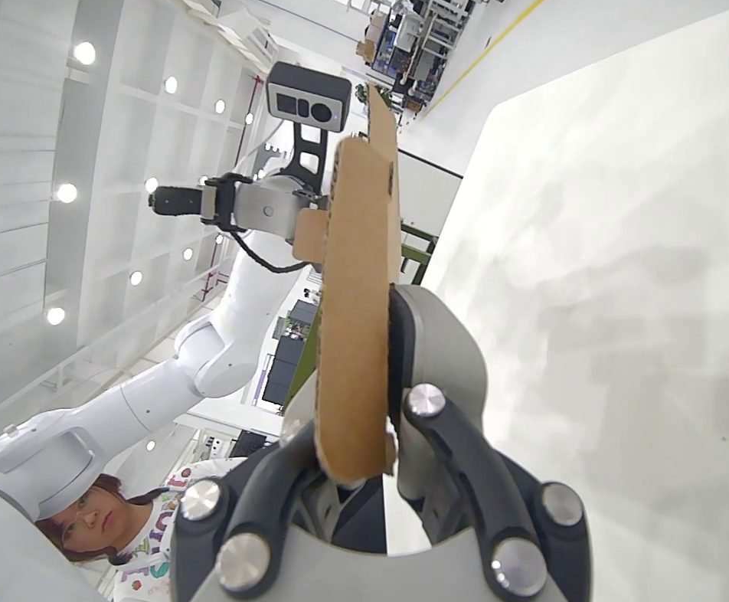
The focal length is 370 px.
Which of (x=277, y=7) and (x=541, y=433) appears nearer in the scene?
(x=541, y=433)

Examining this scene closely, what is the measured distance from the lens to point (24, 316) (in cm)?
416.2

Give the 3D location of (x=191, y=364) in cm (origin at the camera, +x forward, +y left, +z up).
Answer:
(57.3, 26.3, -9.2)

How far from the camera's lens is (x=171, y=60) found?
4.466 meters

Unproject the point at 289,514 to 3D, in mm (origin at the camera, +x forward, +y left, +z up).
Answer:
(69, 14, -40)

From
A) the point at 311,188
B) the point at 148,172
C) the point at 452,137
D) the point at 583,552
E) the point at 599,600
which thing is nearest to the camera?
the point at 583,552

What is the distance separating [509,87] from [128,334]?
19.313 ft

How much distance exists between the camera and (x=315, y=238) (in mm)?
295

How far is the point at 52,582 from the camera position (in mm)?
374

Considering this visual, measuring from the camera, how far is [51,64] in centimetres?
341.0

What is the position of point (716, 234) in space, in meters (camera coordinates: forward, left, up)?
(0.157, -0.174, 0.034)

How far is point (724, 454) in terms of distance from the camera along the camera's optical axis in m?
0.126

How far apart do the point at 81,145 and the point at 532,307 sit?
17.187 ft

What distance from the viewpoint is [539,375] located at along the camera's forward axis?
0.881 feet

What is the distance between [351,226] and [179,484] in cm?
110.2

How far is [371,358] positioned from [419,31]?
4820mm

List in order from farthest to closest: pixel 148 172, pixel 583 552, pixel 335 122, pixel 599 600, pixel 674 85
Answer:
pixel 148 172 > pixel 335 122 > pixel 674 85 > pixel 599 600 > pixel 583 552

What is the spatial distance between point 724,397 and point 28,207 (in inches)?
206.15

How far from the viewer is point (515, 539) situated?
0.057m

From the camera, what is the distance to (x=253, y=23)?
13.945 ft

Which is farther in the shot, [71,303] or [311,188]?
[71,303]

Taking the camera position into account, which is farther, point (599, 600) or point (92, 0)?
point (92, 0)

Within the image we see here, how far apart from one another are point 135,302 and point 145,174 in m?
1.902
